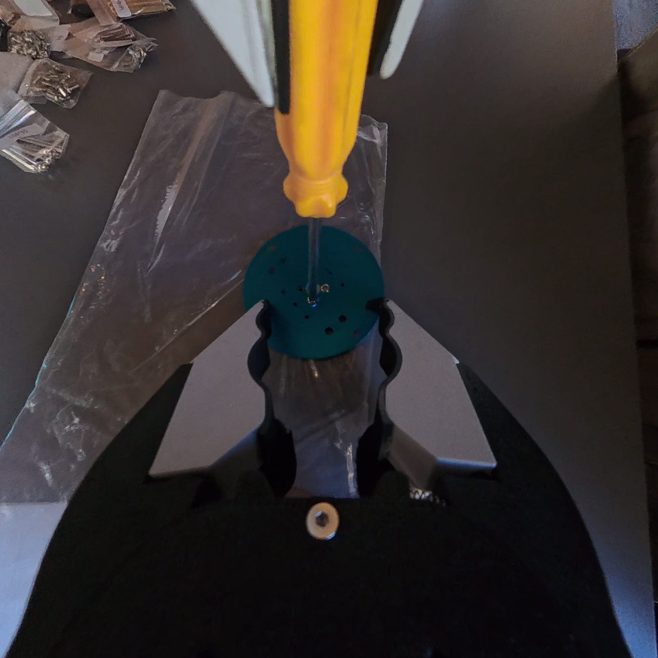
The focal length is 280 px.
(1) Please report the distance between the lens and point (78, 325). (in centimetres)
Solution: About 15.5 cm
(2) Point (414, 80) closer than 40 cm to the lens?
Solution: Yep
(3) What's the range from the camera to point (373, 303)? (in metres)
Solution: About 0.147 m
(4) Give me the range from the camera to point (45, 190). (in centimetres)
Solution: About 18.1 cm
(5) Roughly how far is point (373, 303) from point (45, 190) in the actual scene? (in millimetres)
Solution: About 226 mm
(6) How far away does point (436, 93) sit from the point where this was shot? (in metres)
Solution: About 0.206 m
